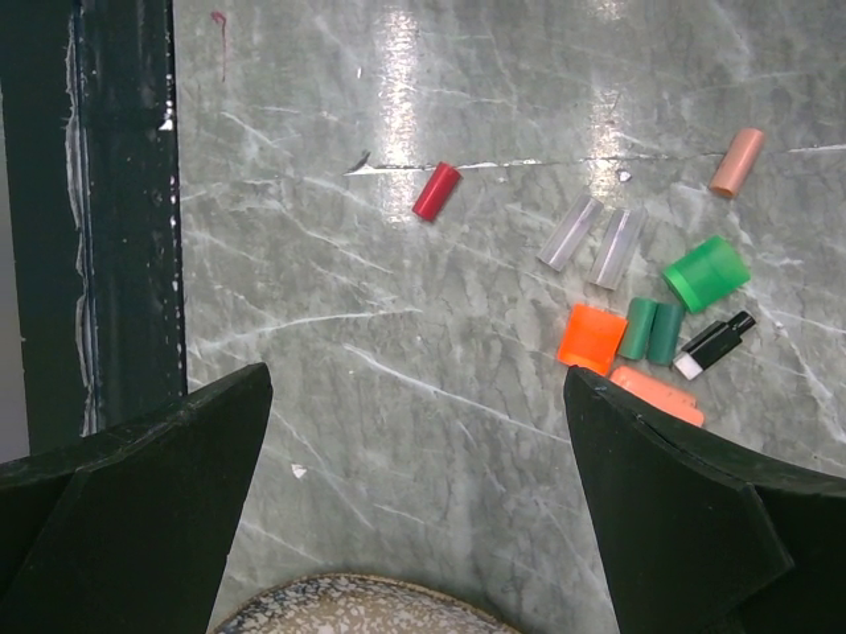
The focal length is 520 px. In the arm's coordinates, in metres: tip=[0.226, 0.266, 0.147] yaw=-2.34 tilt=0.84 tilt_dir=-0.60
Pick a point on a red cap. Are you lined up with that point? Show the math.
Red cap: at (444, 178)
Spot straight below the gripper: (472, 336)
Error right in the picture ≈ -0.014 m
Error up in the picture ≈ 0.083 m
Picture right, in the arm's axes = (cos(yaw), sin(yaw)) = (cos(-2.34), sin(-2.34)) = (-0.696, -0.718)
Picture up, in the arm's axes = (-sin(yaw), cos(yaw)) = (0.718, -0.696)
Move = error right × picture right + error up × picture up = -0.014 × (-0.696, -0.718) + 0.083 × (0.718, -0.696) = (0.069, -0.048) m
Target = tip + move = (0.226, 0.266) + (0.069, -0.048) = (0.295, 0.218) m
Length of the move = √(0.069² + (-0.048)²) = 0.084 m
Lined up (within 0.02 m)? 0.084 ≥ 0.02, so no
